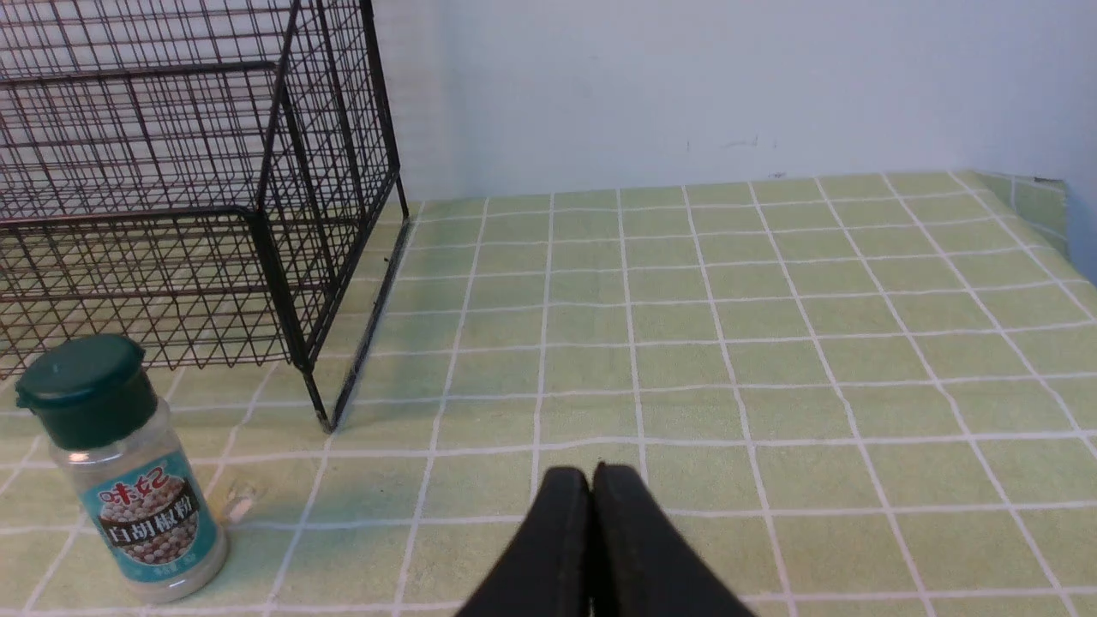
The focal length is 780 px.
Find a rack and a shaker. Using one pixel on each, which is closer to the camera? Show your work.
Rack: at (197, 188), depth ≈ 57.0 cm
Shaker: at (128, 471), depth ≈ 26.9 cm
Depths: 26.9 < 57.0
Closer to the camera: shaker
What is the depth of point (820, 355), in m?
0.402
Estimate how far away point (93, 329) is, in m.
0.455
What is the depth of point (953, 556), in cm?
29.4
